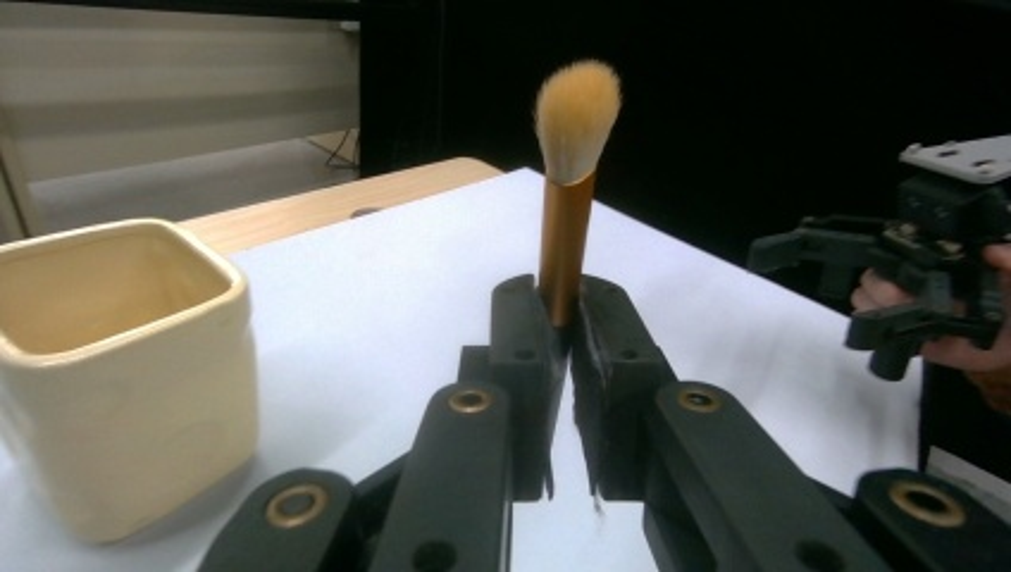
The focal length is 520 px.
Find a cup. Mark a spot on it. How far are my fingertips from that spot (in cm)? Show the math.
Where the fingertips would meet: pixel (550, 320), depth ≈ 11.4 cm
Cup: pixel (127, 351), depth ≈ 17.9 cm
Ahead = object depth − fingertip depth = 17.9 − 11.4 = 6.5 cm
Right of the fingertips ≈ -14.2 cm
Down from the fingertips ≈ 1.5 cm
Distance = √(ahead² + right² + down²) = √(6.5² + (-14.2)² + 1.5²) = 15.7 cm
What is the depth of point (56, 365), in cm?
16.4
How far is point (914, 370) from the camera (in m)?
0.48
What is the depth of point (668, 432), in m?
0.06
